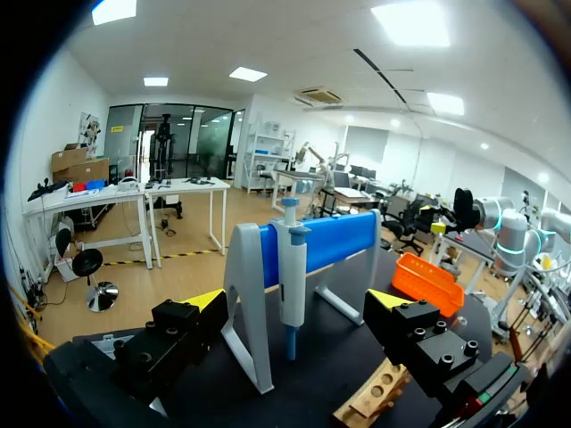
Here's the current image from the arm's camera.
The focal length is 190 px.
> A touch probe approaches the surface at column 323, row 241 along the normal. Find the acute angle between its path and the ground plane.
17°
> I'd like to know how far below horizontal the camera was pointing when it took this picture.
19°
